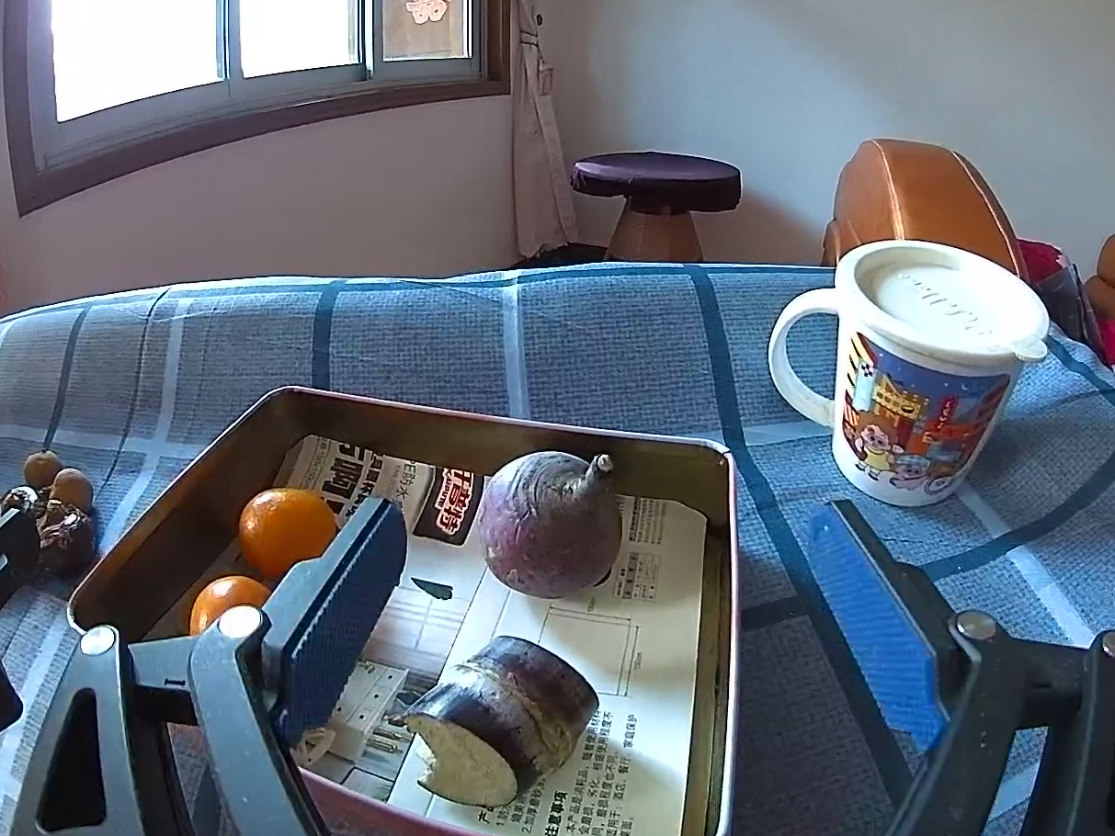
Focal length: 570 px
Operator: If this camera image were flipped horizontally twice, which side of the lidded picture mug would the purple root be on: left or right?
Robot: left
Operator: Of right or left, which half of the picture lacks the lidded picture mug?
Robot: left
